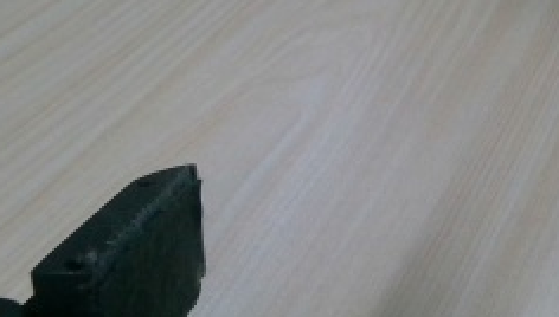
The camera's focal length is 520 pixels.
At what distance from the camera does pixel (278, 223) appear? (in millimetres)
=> 186
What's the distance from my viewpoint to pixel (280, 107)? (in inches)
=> 8.5
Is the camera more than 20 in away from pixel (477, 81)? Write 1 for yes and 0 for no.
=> 0
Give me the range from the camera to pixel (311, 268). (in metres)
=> 0.176
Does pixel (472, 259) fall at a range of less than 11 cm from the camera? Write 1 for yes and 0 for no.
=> 0
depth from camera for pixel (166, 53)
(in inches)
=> 9.4
